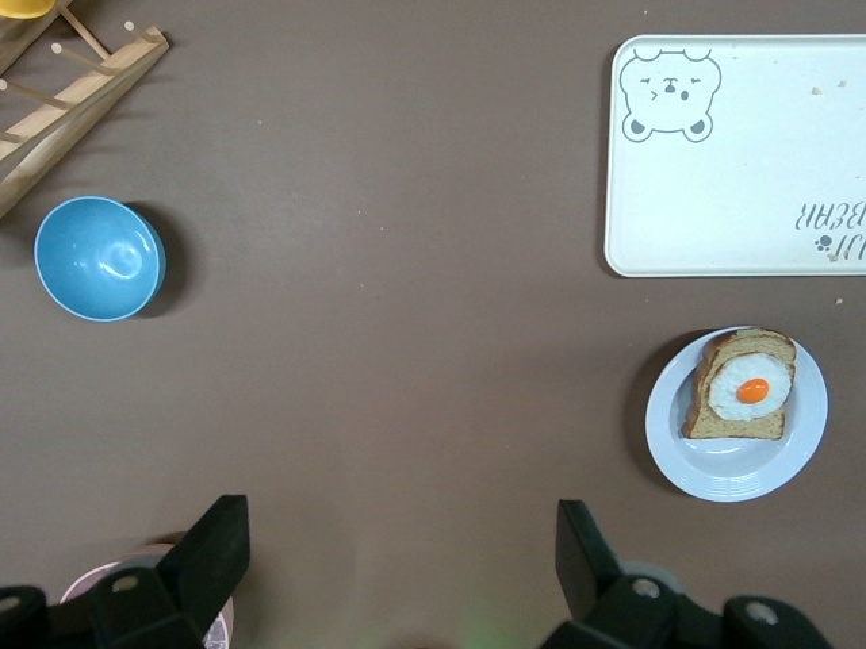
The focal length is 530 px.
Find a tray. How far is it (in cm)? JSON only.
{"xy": [738, 154], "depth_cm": 60.6}
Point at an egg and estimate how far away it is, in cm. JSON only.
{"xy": [750, 386], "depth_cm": 59.9}
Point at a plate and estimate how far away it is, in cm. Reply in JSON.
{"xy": [732, 469], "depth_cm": 64.8}
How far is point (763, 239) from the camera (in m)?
0.62
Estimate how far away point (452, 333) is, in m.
0.64
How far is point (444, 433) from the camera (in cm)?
65.7
